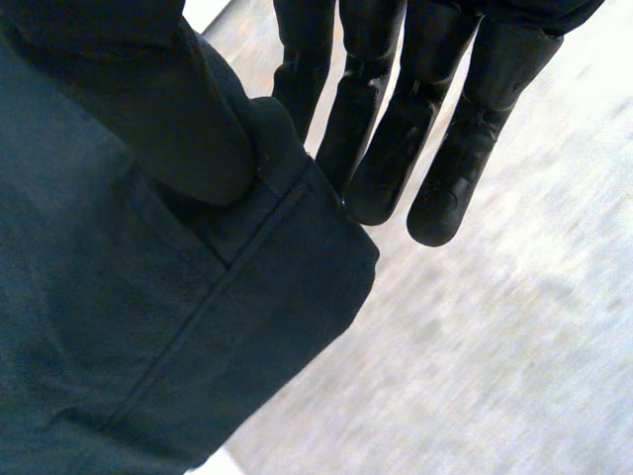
Q: From the viewpoint of this shot, is the spot at pixel <302, 428> under 30 cm away?
A: no
Q: How far is the spot at pixel <377, 298> from where the picture was taken?
A: 65.1 cm
Q: So how far away from us is the spot at pixel <555, 381> in this picture?
A: 55.4 cm
Q: I want to know how far the spot at pixel <302, 428> is from the spot at pixel <457, 335>.
A: 29.3 cm
Q: distance from camera to the spot at pixel <569, 103>?
A: 62.1 cm
Q: From the camera, how far is the spot at pixel <599, 178>?
A: 58.6 cm
Q: How far into the scene is the spot at pixel <457, 335>, counting from the camera?
A: 60.4 cm
Q: At what distance from the camera does the spot at pixel <589, 319> appear?
A: 55.7 cm
